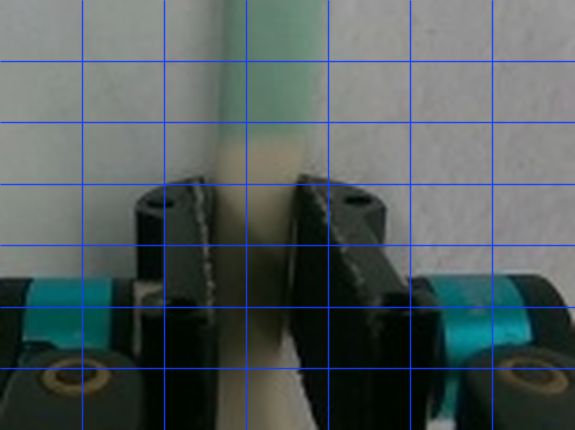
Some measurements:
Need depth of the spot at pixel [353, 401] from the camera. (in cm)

7.5 cm

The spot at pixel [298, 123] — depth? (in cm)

10.5 cm

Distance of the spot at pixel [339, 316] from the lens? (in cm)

7.8 cm

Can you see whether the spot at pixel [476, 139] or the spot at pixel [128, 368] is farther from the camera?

the spot at pixel [476, 139]

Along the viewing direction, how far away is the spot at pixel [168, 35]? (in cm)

10.3 cm

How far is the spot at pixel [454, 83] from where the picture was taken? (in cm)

10.7 cm

